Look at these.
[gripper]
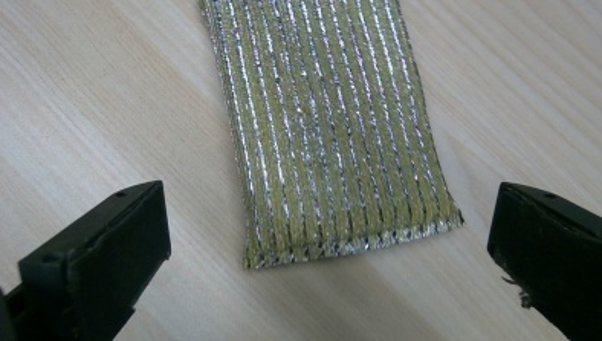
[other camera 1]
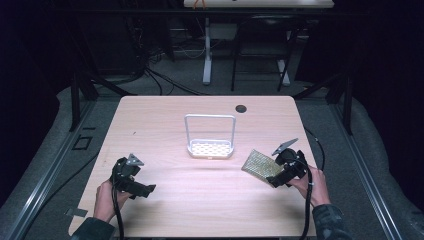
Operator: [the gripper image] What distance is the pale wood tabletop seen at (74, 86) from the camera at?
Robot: 15.0 centimetres
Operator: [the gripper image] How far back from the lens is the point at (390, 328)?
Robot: 14.5 centimetres
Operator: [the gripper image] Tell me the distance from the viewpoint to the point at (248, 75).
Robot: 15.3 centimetres
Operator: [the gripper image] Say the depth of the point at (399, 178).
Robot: 14.8 centimetres
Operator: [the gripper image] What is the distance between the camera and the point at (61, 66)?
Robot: 15.1 centimetres
